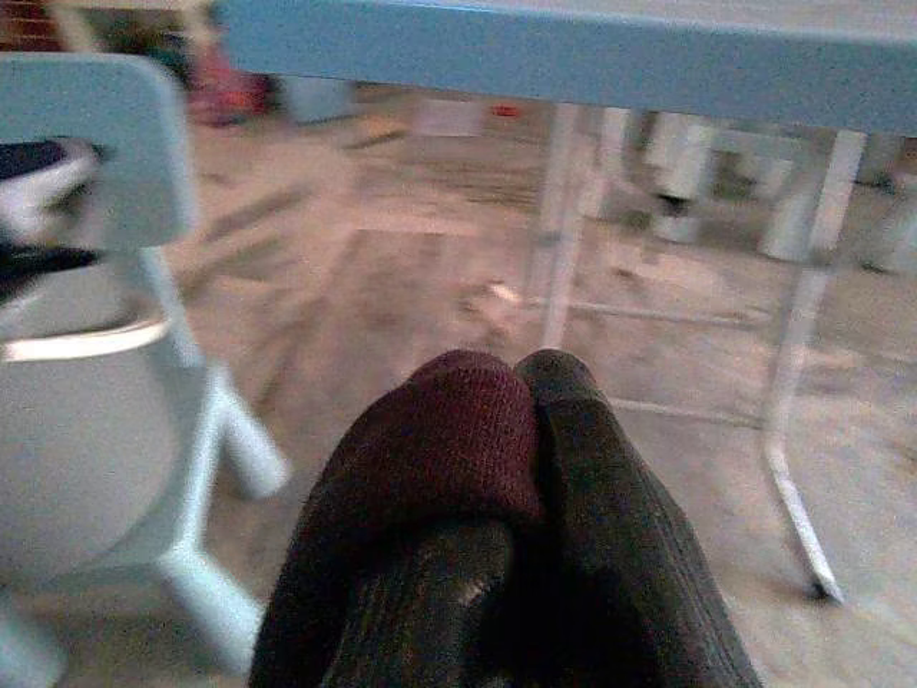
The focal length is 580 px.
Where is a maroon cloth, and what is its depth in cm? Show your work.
Pixel: (444, 447)
Edges: (272, 595), (533, 407)
Size in pixels = sqrt((533 - 272)**2 + (595 - 407)**2) = 322 px
Physical size ~ 3.6 cm
Depth = focal length * physical size / size in pixels = 580 * 3.6 / 322 = 6.5 cm
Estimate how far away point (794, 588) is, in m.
0.821
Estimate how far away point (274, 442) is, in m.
0.986
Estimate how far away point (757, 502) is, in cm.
91.2
